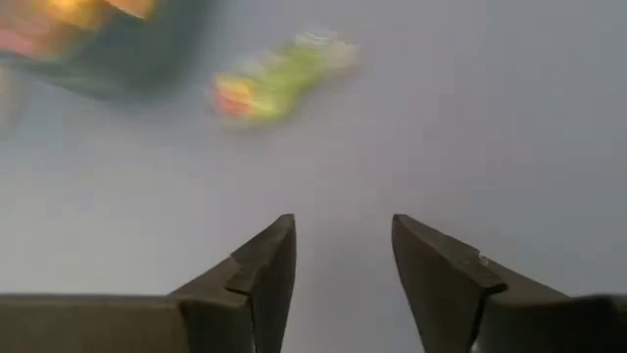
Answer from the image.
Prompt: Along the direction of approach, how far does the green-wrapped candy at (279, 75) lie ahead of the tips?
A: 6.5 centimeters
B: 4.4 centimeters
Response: A

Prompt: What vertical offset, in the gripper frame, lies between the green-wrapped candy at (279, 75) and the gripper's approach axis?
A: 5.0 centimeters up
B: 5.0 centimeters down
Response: A

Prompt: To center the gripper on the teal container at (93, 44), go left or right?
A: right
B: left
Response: B

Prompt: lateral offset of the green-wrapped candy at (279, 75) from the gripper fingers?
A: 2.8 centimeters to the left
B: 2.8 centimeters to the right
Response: A

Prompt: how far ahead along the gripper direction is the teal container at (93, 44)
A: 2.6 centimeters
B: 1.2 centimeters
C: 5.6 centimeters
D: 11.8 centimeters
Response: C

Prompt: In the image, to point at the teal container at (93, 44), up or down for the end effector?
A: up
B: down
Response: A

